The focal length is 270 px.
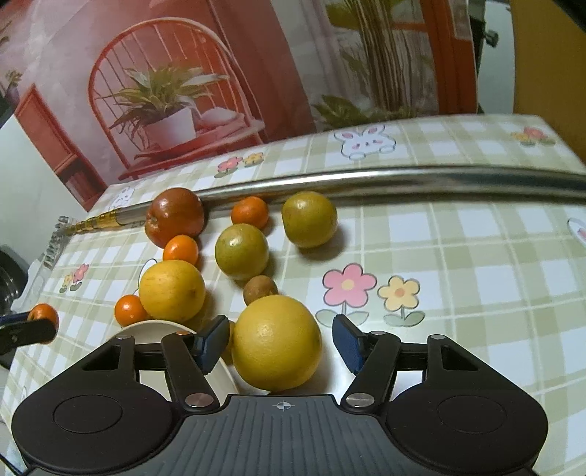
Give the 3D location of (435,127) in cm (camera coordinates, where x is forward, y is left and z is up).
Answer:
(29.8, -20.7, 17.5)

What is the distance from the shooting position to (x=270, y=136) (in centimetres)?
59.5

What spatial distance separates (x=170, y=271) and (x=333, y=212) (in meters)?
0.138

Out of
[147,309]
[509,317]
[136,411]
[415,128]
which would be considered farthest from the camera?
[415,128]

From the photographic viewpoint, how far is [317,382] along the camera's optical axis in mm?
166

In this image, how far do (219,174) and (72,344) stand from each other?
31.9 centimetres

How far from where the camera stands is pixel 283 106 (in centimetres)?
53.2

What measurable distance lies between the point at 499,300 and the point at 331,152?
0.260 m

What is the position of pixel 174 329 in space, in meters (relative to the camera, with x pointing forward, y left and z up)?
(0.198, 0.084, -0.057)

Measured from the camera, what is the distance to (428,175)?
211 mm

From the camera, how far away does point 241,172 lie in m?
0.366

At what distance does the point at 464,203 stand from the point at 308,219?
0.484 ft

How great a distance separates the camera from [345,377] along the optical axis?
6.37 inches

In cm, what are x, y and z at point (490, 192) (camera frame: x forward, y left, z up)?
(19.7, -19.5, 6.0)

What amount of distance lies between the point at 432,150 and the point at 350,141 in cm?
11.0

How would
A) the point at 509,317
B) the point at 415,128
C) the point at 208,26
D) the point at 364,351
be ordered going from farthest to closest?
the point at 208,26 > the point at 415,128 > the point at 509,317 > the point at 364,351

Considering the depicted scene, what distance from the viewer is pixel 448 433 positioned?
40 millimetres

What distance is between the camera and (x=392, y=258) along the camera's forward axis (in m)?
0.203

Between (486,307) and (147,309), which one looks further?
(147,309)

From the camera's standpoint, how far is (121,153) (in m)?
0.636

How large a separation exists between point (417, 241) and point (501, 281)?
3.11 inches

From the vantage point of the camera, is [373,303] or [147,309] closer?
[373,303]
